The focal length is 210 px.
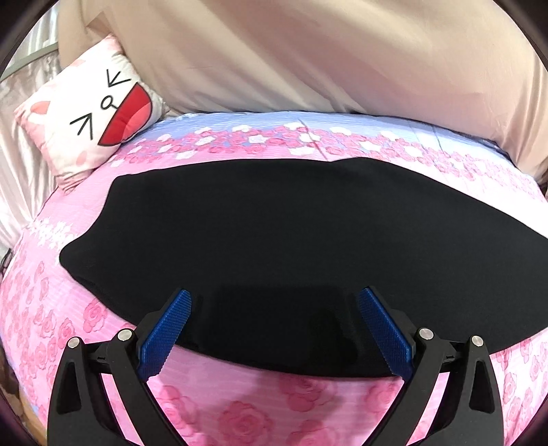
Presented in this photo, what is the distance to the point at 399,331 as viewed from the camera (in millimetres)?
69

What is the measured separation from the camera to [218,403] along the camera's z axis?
0.311 feet

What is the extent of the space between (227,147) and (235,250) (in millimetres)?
234

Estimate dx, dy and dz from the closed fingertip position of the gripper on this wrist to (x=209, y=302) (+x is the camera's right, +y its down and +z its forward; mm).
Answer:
(-44, 14, 2)

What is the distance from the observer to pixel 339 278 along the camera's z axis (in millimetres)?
139

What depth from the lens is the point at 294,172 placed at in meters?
0.21

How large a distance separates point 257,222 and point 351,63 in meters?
0.34

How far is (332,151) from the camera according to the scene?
0.29 meters

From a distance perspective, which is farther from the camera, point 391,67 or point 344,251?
point 391,67

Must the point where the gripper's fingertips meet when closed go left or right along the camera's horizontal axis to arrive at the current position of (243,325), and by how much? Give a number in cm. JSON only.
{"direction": "left", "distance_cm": 2.0}

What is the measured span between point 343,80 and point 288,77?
4.37 inches

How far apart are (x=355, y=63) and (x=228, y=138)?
10.74 inches

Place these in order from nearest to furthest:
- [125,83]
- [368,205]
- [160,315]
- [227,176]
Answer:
[160,315], [368,205], [227,176], [125,83]

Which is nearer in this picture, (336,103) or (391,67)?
(391,67)

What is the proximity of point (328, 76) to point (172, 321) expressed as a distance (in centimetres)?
43.5

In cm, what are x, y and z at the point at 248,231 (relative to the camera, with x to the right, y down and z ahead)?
(-2.2, 0.1, 16.9)

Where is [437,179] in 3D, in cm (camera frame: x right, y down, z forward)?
(24.4, -7.6, 24.5)

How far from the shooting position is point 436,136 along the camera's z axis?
0.34m

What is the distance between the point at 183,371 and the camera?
109 millimetres

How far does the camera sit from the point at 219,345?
0.374 feet

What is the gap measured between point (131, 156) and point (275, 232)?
15.82 inches

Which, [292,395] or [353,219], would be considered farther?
[353,219]

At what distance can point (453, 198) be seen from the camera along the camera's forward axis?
0.591ft

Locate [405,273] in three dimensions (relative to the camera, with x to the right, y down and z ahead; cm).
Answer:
(9.7, 3.3, 13.5)

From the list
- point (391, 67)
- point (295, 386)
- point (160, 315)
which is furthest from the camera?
point (391, 67)

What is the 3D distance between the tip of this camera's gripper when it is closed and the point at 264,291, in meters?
0.01

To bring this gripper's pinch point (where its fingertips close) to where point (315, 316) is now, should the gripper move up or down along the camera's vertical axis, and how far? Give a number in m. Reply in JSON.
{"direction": "down", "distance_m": 0.019}
